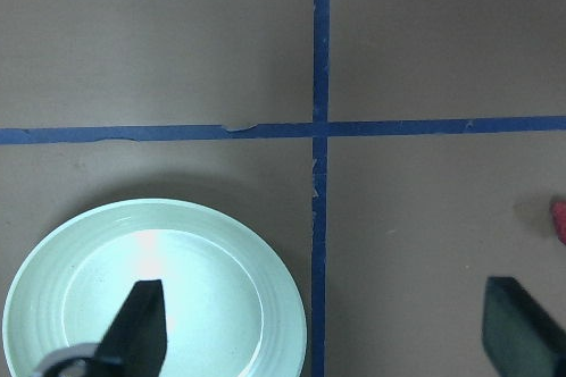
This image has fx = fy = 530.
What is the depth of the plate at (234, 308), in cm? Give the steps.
Actual span ≈ 19.2 cm
Edge pixels: (20, 267), (304, 356)
Span in pixels = √((304 - 20)² + (356 - 267)²) = 298 px
Distance = focal length × actual span / span in pixels = 530 × 19.2 / 298 = 34.1 cm
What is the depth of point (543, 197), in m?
0.370
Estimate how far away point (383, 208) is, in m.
0.364
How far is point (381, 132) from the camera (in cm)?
35.1
